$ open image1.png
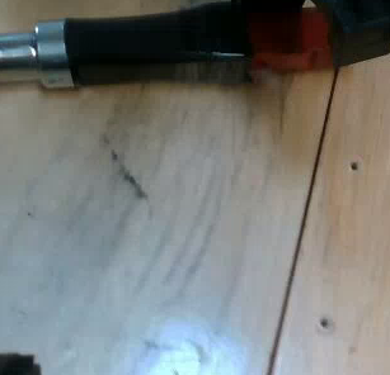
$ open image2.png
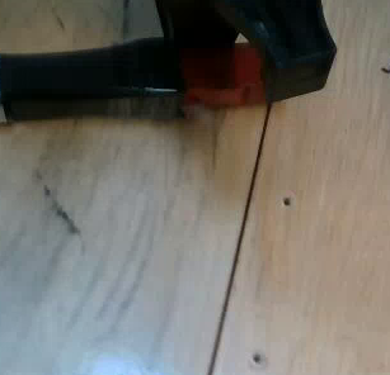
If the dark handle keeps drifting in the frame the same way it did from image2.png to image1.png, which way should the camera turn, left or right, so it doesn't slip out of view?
right
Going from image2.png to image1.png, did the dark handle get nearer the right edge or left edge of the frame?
right edge
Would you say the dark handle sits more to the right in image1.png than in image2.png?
yes
